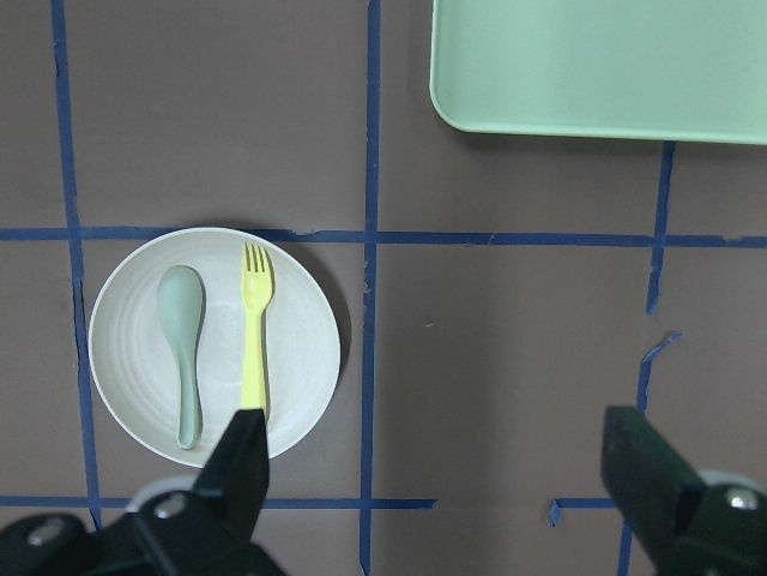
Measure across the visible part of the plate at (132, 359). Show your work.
Physical size ≈ 19.9 cm
Edge pixels: (91, 361), (336, 328)
Apparent size = √((336 - 91)² + (361 - 328)²) = 247 px
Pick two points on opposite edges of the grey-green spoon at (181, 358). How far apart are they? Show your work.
Physical size ≈ 15.3 cm
Edge pixels: (181, 265), (181, 448)
Apparent size = 448 - 265 = 183 px
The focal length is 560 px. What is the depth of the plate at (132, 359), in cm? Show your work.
Distance from the camera = focal length × physical size / apparent size = 560 × 19.9 / 247 = 45.1 cm
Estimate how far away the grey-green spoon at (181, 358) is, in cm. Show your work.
Distance from the camera = focal length × physical size / apparent size = 560 × 15.3 / 183 = 46.8 cm
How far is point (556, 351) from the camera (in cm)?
48.2
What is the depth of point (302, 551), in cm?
50.9
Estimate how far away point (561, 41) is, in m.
0.44
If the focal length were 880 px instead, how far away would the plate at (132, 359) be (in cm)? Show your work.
Distance from the camera = focal length × physical size / apparent size = 880 × 19.9 / 247 = 70.9 cm
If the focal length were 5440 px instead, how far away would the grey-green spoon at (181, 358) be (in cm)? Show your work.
Distance from the camera = focal length × physical size / apparent size = 5440 × 15.3 / 183 = 454.8 cm
